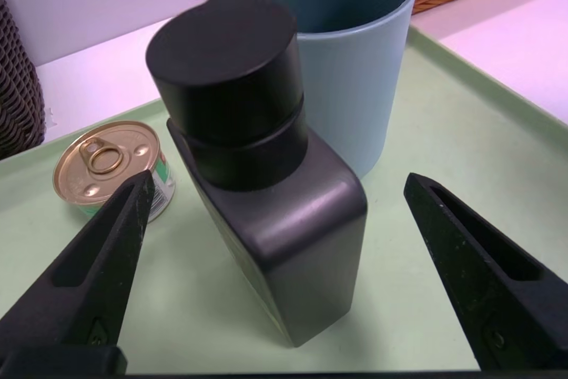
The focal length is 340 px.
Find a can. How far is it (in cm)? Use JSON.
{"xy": [115, 150], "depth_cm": 21.2}
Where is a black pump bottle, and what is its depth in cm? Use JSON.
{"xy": [279, 188], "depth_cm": 8.6}
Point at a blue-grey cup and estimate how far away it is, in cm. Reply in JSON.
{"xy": [352, 30], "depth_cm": 11.8}
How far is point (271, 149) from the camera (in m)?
0.078
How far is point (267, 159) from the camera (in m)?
0.080
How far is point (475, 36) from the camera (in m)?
0.274
